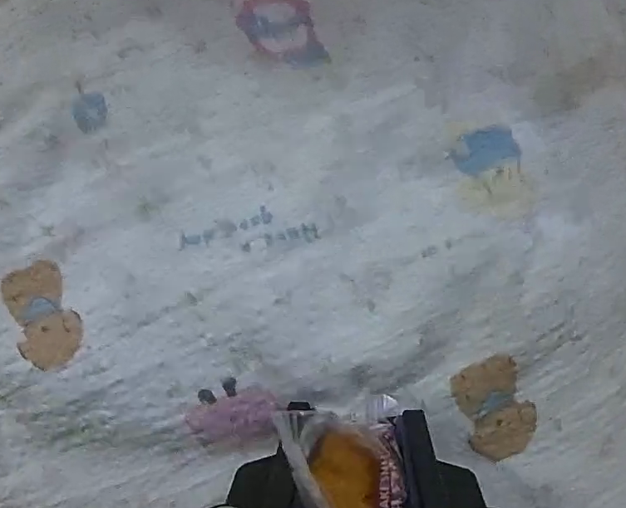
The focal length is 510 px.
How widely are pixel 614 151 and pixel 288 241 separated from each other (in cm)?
9.9

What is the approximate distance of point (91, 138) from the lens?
0.417 feet

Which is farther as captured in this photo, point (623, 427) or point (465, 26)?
point (465, 26)

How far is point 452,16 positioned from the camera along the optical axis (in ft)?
0.445

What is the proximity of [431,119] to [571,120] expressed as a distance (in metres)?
0.043

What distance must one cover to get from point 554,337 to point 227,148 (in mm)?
97

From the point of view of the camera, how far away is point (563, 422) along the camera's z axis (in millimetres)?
115

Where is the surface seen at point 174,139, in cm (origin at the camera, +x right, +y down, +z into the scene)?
(-3.6, -3.0, 12.8)

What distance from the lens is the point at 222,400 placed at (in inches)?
4.64

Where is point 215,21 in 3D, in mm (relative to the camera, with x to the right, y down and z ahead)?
(-28, -66, 133)

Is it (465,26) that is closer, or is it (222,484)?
(222,484)

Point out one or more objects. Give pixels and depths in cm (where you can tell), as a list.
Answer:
- small clear-wrapped orange snack [342, 492]
- cartoon-print bedsheet [267, 193]: 12.7 cm

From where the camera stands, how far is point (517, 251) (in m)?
0.125

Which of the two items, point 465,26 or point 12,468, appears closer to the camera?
point 12,468

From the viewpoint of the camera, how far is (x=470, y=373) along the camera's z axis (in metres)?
0.119

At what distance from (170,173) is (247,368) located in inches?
2.07

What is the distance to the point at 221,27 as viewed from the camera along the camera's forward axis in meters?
0.133

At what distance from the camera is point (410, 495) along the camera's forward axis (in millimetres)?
83
